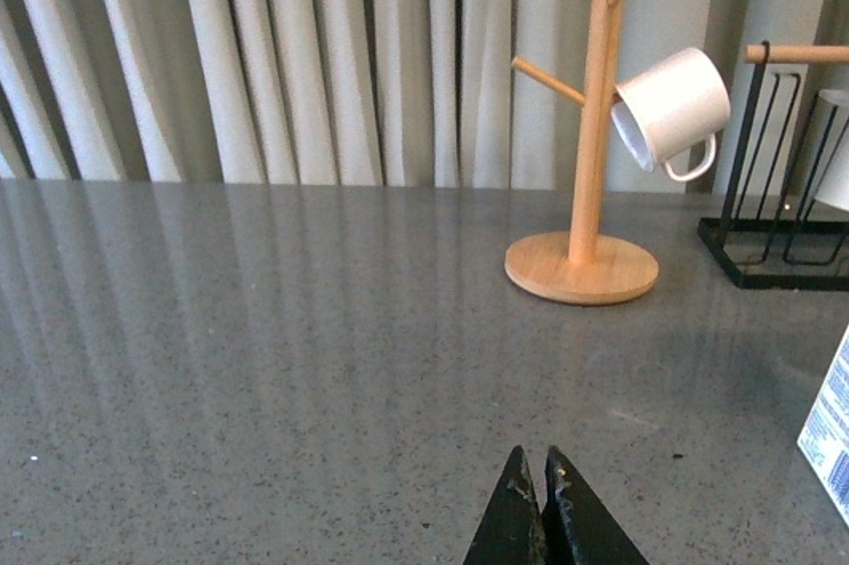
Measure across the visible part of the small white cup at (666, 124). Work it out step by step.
Actual size ≈ 8.7 cm
Edges: (624, 146), (728, 94)
Size in pixels = √((728 - 624)² + (146 - 94)²) = 116 px
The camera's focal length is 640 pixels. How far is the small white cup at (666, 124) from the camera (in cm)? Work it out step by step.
Depth = focal length · actual size / size in pixels = 640 · 8.7 / 116 = 48.0 cm
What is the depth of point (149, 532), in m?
0.285
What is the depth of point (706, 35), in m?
0.662
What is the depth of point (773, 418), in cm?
36.5
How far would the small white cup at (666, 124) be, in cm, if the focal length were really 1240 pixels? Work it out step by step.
Depth = focal length · actual size / size in pixels = 1240 · 8.7 / 116 = 93.0 cm
